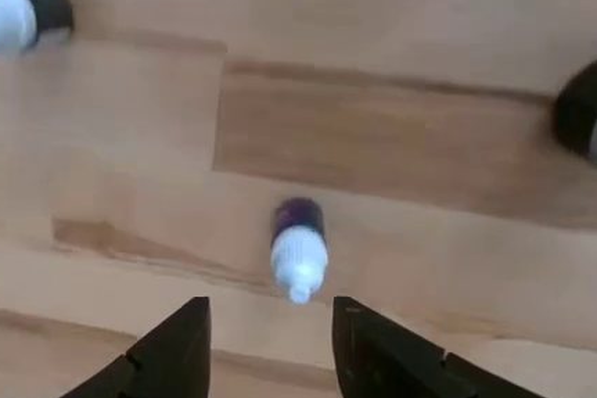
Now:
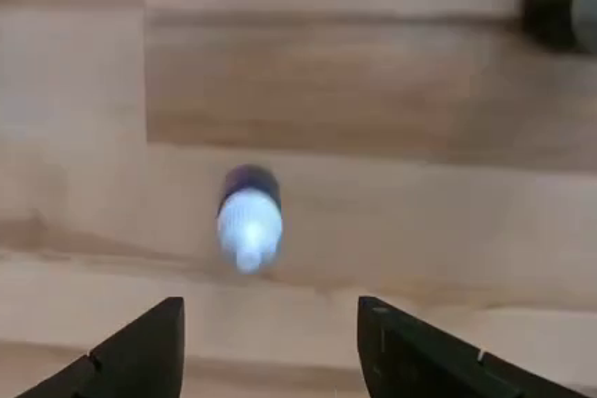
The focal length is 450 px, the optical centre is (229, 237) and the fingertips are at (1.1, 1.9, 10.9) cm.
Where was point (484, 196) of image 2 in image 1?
[508, 245]
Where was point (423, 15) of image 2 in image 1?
[476, 87]
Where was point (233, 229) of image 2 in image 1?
[287, 263]
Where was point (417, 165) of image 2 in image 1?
[453, 213]
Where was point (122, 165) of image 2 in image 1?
[187, 186]
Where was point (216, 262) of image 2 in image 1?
[262, 277]
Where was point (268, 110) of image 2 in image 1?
[325, 153]
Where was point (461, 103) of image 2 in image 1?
[500, 165]
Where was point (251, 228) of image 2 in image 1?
[304, 264]
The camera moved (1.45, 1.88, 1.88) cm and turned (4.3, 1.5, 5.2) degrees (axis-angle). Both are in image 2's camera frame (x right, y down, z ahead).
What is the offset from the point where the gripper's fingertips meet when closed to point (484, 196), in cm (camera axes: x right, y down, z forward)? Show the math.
Same point in image 1: (508, 245)
Lens distortion: small
Without the rotation = (508, 245) rotated by (-4.3, -1.5, -5.2) degrees = (494, 254)
Disparity in y = 254 - 196 = 58 px
Pixels from centre = 254 - 237 = 17 px
Depth = (focal length · move down - pixels from centre · move ahead) / disparity = (450 · 1.88 - 17 · 1.88) / 58 = (846 - 31.96) / 58 = 814.04 / 58 = 14.0 cm
Right of the camera = (x - centre x) · depth / focal length = (484 - 229) · 14.0 / 450 = 7.9 cm
Down from the camera = (y - centre y) · depth / focal length = (196 - 237) · 14.0 / 450 = -1.3 cm
From the fingertips = (right, down, depth) - fingertips = (7.9, -1.3, 14.0) - (1.1, 1.9, 10.9) = (6.8, -3.2, 3.1) cm
Between the fingers? no
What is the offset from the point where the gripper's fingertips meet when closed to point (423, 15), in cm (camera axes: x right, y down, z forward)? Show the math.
Same point in image 1: (476, 87)
Lens distortion: small
Without the rotation = (476, 87) rotated by (-4.3, -1.5, -5.2) degrees = (443, 105)
Disparity in y = 105 - 15 = 90 px
Pixels from centre = 105 - 237 = -132 px
Depth = (focal length · move down - pixels from centre · move ahead) / disparity = (450 · 1.88 - (-132) · 1.88) / 90 = (846 - (-248.16)) / 90 = 1094.16 / 90 = 12.2 cm
Right of the camera = (x - centre x) · depth / focal length = (423 - 229) · 12.2 / 450 = 5.3 cm
Down from the camera = (y - centre y) · depth / focal length = (15 - 237) · 12.2 / 450 = -6.0 cm
From the fingertips = (right, down, depth) - fingertips = (5.3, -6.0, 12.2) - (1.1, 1.9, 10.9) = (4.2, -7.9, 1.3) cm
Between the fingers? no
